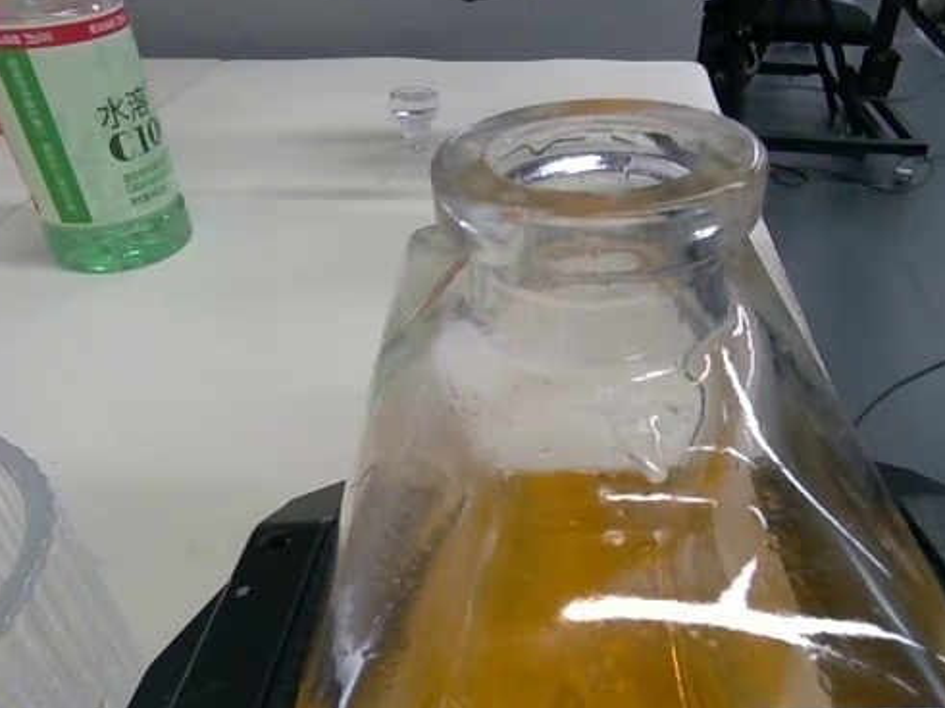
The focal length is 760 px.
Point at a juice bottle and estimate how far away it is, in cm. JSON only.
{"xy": [91, 118], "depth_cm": 31.2}
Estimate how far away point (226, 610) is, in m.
0.066
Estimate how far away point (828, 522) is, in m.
0.067
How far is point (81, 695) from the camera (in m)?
0.104
